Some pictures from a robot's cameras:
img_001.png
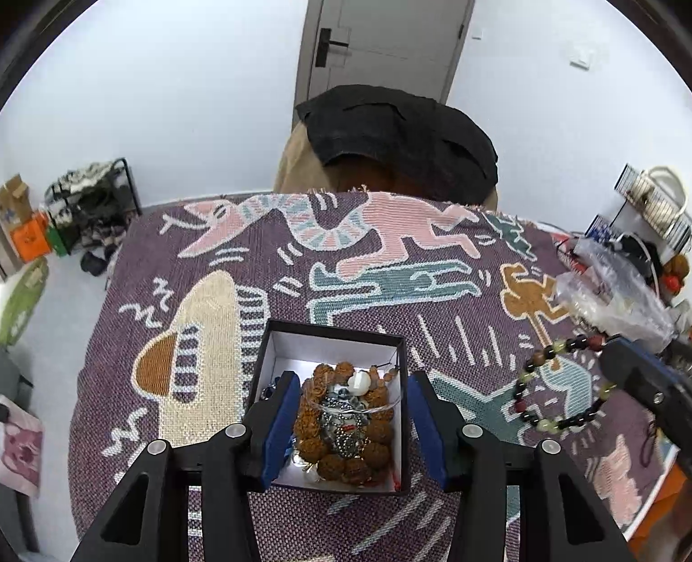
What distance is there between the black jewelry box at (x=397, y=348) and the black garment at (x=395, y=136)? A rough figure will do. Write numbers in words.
Four hundred ninety millimetres

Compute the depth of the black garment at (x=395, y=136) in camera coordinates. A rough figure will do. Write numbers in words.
Five hundred twenty-nine millimetres

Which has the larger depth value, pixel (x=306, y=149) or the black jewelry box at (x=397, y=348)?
Pixel (x=306, y=149)

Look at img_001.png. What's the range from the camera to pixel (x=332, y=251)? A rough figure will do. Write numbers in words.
Three hundred forty-six millimetres

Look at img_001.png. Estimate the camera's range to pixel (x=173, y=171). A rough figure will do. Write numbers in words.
One thousand three hundred thirty-nine millimetres

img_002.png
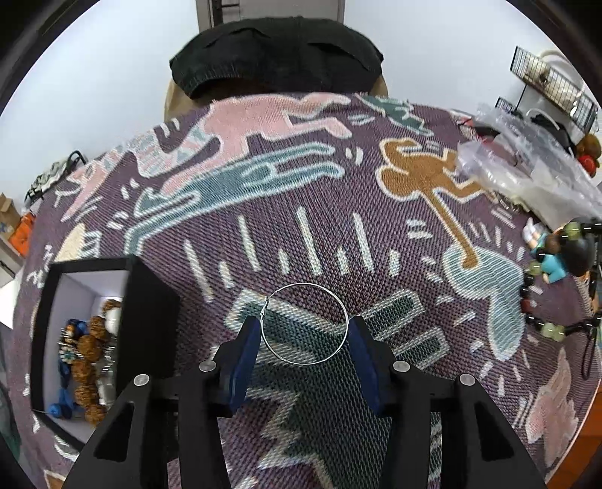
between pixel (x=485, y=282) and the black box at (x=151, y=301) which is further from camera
Pixel (x=485, y=282)

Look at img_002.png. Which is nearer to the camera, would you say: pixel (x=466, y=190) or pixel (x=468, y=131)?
Pixel (x=466, y=190)

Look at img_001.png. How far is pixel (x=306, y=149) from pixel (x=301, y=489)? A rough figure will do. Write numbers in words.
Five hundred forty-three millimetres

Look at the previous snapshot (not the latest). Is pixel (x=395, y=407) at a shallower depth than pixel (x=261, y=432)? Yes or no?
No

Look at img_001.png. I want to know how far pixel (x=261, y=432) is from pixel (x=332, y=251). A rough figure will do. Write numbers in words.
Two hundred eighty-four millimetres

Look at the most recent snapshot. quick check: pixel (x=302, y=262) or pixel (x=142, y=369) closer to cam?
Pixel (x=142, y=369)

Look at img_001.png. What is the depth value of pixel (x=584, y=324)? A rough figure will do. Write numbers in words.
Three hundred thirty-three millimetres

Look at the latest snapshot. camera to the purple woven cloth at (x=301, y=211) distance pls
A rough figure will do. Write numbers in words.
One hundred eighty-seven millimetres

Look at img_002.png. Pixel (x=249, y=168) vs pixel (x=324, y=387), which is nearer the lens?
Pixel (x=324, y=387)

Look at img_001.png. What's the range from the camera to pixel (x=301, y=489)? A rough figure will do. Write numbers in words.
One hundred twenty-three millimetres

